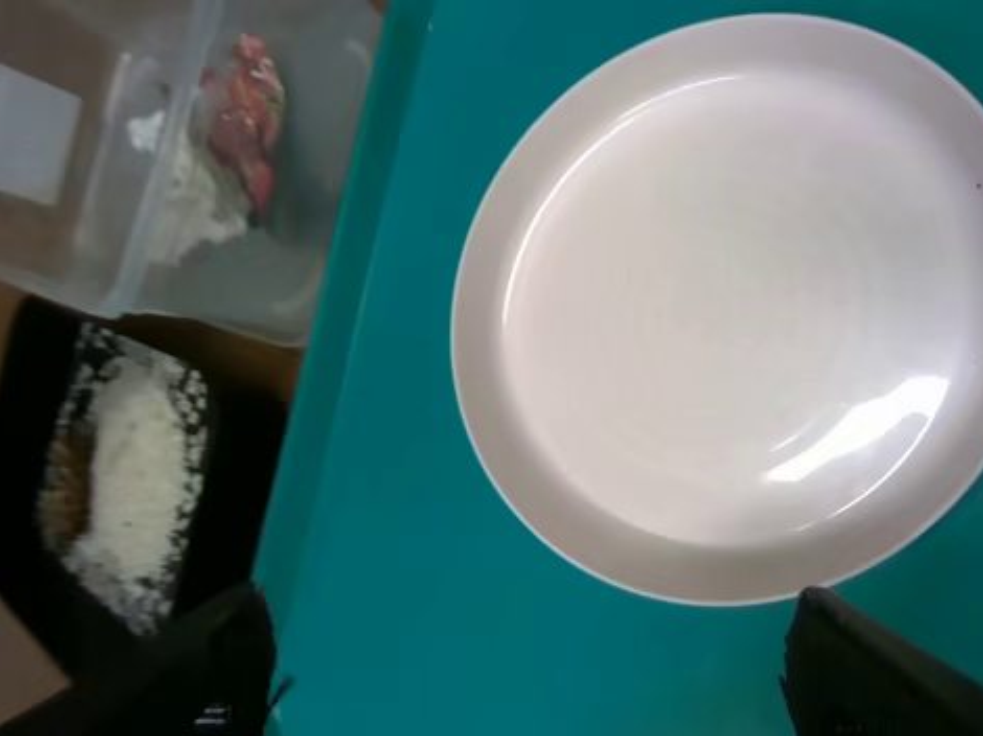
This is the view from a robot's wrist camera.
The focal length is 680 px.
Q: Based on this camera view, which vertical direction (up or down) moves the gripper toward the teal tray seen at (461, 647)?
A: down
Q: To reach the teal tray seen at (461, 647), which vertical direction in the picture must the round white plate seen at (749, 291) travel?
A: down
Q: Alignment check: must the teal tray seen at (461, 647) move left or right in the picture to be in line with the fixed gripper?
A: right
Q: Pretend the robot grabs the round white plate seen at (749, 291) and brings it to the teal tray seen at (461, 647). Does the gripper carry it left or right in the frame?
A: left
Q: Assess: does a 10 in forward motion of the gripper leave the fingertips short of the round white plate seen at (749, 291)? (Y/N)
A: N
